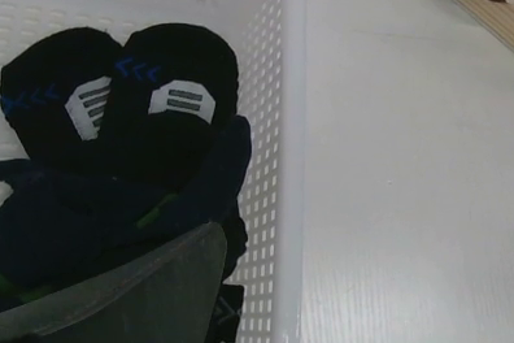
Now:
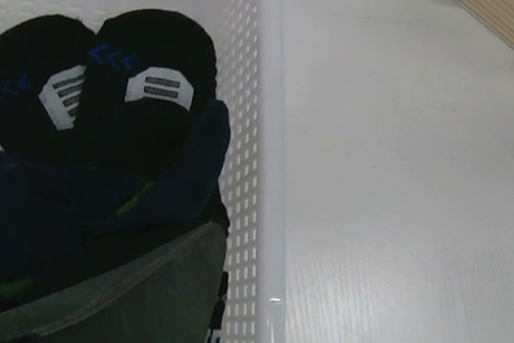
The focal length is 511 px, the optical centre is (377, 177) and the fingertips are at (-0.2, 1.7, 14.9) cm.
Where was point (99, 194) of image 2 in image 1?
[120, 204]
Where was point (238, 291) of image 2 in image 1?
[253, 306]
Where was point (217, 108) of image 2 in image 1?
[238, 123]
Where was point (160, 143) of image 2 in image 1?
[181, 155]
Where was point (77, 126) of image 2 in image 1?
[101, 137]
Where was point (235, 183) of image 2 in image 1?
[254, 198]
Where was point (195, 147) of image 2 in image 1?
[216, 161]
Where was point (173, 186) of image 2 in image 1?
[193, 199]
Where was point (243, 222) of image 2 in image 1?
[260, 237]
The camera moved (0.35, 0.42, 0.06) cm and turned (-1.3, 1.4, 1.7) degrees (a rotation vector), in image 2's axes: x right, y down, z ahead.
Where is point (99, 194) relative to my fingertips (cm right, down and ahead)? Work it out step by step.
Match in image 1: (120, 204)
Lens distortion: small
Without the rotation = (120, 204) rotated by (1.3, -1.4, -1.7) degrees = (105, 201)
Shift in y = 201 - 194 = 7 px, too small to triangulate
Depth ≈ 30.1 cm
Right of the camera ≈ -16.6 cm
Down from the camera ≈ 1.0 cm
Offset = (right, down, depth) - fingertips = (-16.6, 1.0, 30.1) - (-0.2, 1.7, 14.9) = (-16.4, -0.7, 15.2) cm
Is that point where the fingertips would close? no
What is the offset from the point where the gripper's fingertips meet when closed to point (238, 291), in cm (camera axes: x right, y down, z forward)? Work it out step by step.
Match in image 1: (253, 306)
Lens distortion: small
Without the rotation = (253, 306) rotated by (1.3, -1.4, -1.7) degrees = (244, 298)
Shift in y = 298 - 291 = 7 px, too small to triangulate
Depth ≈ 29.8 cm
Right of the camera = (x - centre x) · depth / focal length = (238 - 377) · 29.8 / 511 = -8.1 cm
Down from the camera = (y - centre y) · depth / focal length = (291 - 177) · 29.8 / 511 = 6.6 cm
Offset = (right, down, depth) - fingertips = (-8.1, 6.6, 29.8) - (-0.2, 1.7, 14.9) = (-7.9, 4.9, 14.9) cm
Is that point where the fingertips would close? no
